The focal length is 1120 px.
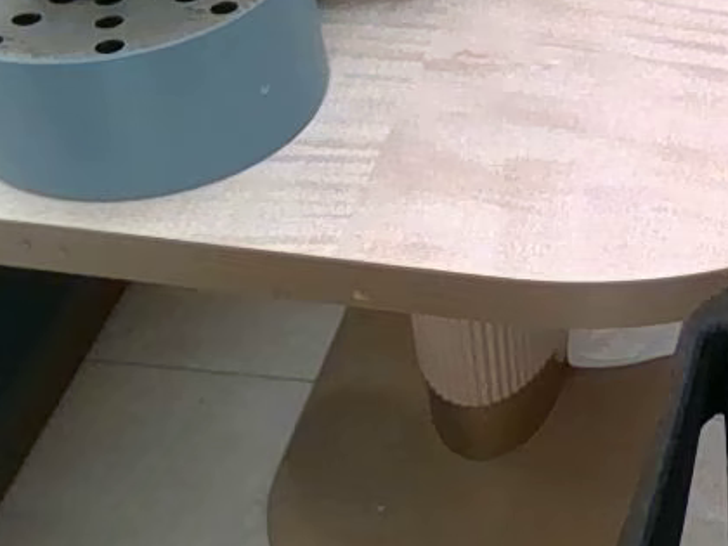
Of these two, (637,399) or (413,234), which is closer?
(413,234)

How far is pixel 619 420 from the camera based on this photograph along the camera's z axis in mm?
1111

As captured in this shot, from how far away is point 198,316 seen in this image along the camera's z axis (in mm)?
1331

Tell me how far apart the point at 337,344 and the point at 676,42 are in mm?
916

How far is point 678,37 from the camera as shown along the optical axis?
1.212ft

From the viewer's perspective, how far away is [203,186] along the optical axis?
364 mm

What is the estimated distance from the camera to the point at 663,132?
0.337 metres

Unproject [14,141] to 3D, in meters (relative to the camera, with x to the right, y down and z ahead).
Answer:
(-0.091, -0.035, 0.348)

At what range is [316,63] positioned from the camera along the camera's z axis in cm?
38.1

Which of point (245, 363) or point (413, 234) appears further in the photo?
point (245, 363)

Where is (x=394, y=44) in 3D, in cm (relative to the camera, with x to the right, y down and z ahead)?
(1.3, -7.8, 40.6)

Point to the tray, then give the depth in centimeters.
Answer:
[111, 58], 33.6 centimeters

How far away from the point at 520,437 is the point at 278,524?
9.60 inches

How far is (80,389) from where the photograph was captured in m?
1.277

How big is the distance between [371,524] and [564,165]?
797 mm

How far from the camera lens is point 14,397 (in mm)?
1177

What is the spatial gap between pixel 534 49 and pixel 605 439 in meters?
0.774
